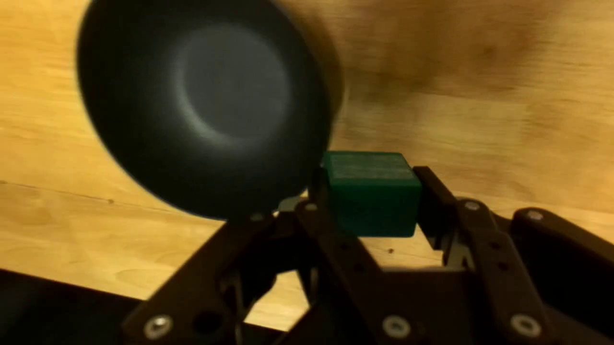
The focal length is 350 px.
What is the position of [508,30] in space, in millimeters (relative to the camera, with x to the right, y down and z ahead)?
(133, -96, 236)

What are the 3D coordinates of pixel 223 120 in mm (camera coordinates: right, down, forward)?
(-73, -45, 298)

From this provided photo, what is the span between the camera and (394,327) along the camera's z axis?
0.070 metres

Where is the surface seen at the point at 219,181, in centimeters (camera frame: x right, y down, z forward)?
(-7.4, 0.6, 29.2)

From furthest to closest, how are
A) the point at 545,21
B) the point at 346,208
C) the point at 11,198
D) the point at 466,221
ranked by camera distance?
1. the point at 11,198
2. the point at 545,21
3. the point at 346,208
4. the point at 466,221

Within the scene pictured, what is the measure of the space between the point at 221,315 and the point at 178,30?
0.796 ft

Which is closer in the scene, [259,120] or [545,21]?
[545,21]

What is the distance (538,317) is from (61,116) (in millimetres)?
393

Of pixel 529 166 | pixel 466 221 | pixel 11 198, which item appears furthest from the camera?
pixel 11 198

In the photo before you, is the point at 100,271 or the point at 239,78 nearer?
the point at 239,78

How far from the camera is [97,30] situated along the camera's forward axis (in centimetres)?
23.5

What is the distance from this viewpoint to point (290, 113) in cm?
28.2

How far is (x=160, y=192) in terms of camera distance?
0.894 feet

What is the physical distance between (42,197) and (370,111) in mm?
367

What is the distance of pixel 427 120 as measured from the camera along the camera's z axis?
273mm

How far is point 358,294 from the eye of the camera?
3.02 inches

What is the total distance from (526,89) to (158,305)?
0.884ft

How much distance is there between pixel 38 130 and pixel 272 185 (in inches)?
9.94

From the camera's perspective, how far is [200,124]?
300mm

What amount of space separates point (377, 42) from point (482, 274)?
0.208 meters

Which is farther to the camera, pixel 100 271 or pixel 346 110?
pixel 100 271

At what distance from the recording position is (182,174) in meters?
0.287

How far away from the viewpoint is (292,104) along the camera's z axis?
0.278 meters
